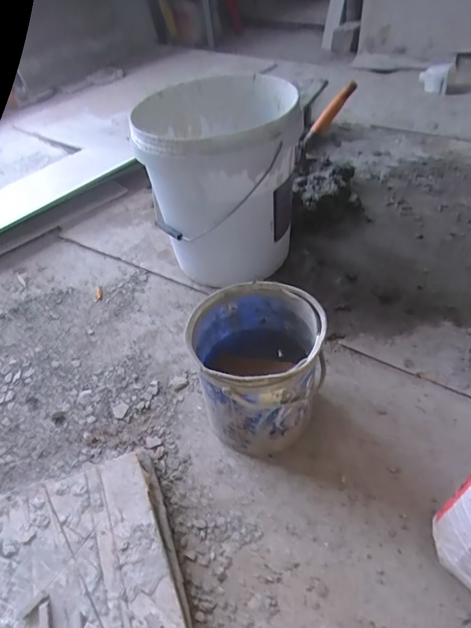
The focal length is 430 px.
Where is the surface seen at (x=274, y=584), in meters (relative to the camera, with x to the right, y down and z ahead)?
(0.048, 0.325, 0.513)

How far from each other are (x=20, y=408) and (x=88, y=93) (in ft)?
4.561

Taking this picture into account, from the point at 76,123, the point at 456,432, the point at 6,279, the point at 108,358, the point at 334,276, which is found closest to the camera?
the point at 456,432

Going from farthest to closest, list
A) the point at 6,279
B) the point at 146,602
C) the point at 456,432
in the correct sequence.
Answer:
the point at 6,279
the point at 456,432
the point at 146,602

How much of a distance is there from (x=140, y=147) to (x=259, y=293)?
307 mm

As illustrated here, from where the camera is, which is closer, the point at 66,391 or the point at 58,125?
the point at 66,391

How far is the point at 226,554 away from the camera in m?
0.540

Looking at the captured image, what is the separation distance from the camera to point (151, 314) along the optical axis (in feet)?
2.768

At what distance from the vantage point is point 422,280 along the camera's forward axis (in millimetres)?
816

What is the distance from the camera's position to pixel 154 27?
81.58 inches

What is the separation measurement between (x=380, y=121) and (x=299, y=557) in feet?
3.902

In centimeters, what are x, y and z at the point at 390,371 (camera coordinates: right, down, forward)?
(25.6, 9.5, 70.4)

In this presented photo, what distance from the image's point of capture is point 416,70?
151.1 cm

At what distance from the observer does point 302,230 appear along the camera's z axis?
36.19 inches

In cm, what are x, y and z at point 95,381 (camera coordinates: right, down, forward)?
(-24.3, 11.7, 74.2)

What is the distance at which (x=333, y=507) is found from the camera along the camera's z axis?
0.567 metres

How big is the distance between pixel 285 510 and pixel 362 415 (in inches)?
7.31

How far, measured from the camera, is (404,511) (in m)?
0.553

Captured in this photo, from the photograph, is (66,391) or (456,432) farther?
(66,391)

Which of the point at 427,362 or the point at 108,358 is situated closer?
the point at 427,362

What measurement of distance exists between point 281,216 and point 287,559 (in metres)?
0.554

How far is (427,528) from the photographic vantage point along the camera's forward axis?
534 mm

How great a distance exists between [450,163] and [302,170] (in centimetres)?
37.7
